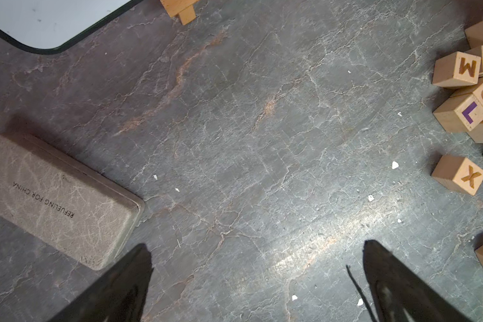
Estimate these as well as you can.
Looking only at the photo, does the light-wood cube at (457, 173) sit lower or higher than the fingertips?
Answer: higher
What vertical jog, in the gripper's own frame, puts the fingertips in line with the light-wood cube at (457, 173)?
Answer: down: 6.2 cm
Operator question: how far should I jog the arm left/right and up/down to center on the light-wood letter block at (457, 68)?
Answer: right: 22.9 cm / up: 3.6 cm
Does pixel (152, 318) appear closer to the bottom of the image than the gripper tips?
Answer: yes
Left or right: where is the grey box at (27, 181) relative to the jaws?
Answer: left
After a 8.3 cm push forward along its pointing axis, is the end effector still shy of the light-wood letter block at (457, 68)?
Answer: yes
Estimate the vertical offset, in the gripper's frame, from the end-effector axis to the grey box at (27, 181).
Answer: down: 5.4 cm
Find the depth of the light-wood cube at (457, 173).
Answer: about 24.2 cm
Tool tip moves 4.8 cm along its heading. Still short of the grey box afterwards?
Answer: yes
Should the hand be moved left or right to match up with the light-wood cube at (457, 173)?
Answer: right
